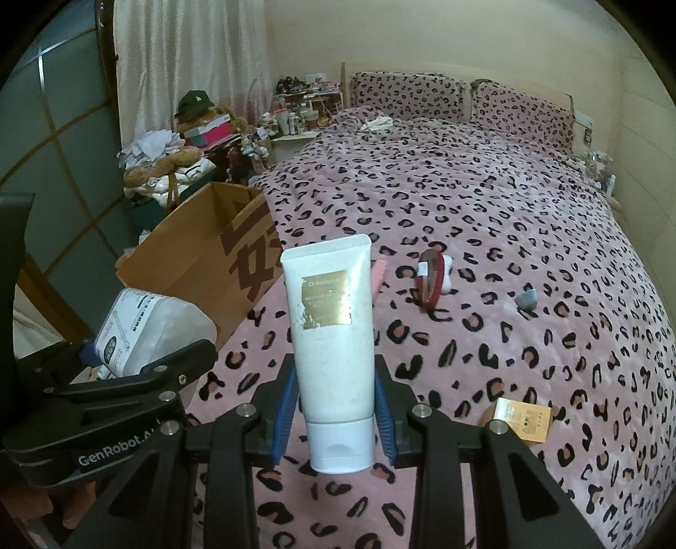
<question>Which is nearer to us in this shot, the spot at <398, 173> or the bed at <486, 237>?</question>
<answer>bed at <486, 237></answer>
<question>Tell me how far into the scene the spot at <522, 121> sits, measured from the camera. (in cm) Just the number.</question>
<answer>97.3</answer>
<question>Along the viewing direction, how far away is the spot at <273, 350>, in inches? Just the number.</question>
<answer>14.7</answer>
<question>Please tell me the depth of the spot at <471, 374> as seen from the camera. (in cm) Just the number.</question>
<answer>29.6</answer>
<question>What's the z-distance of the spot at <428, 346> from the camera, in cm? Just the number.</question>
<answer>33.2</answer>
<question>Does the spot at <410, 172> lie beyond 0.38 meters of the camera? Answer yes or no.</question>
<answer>Yes.</answer>
